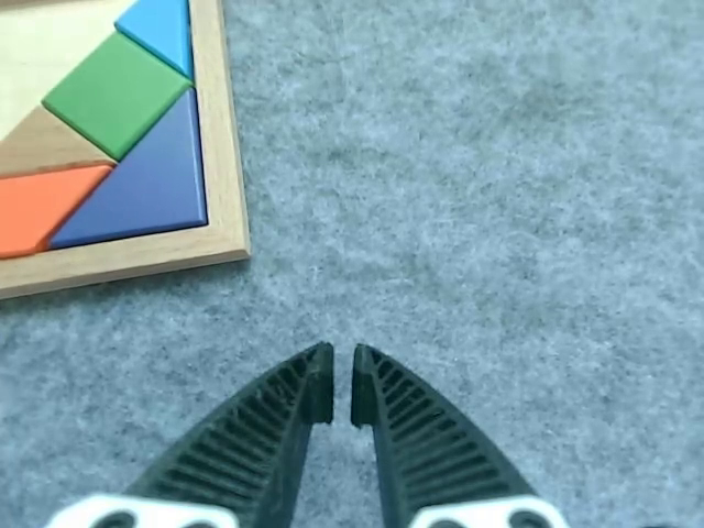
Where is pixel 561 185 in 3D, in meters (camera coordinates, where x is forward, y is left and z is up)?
(0.164, -0.064, 0.026)

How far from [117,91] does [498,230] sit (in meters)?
0.133

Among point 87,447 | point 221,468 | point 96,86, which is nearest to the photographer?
point 221,468

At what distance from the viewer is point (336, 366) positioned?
5.86 inches

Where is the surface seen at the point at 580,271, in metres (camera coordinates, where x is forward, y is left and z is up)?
(0.156, -0.067, -0.002)

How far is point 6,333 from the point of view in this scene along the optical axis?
0.152m

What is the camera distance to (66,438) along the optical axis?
14.4 centimetres

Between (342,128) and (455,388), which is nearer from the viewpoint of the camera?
(455,388)

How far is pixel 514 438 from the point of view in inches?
5.68

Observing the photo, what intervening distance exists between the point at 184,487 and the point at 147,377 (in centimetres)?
7.6

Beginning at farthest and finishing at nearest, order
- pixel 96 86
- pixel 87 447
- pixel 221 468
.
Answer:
pixel 96 86
pixel 87 447
pixel 221 468

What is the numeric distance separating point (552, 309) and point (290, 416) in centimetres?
9.2

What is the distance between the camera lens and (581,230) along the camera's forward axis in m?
0.160

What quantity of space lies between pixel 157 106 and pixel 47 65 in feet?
0.169

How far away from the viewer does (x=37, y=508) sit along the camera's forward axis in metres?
0.139

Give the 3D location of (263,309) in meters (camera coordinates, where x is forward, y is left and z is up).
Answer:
(0.154, 0.032, -0.014)

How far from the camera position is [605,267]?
0.156 meters

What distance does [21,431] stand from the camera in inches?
5.68

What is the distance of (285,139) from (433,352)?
0.086m

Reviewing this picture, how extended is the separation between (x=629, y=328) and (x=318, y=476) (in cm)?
10.3

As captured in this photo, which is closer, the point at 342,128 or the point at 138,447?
the point at 138,447

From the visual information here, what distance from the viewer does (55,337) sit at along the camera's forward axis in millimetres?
152

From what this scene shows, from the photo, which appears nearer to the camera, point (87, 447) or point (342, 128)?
point (87, 447)
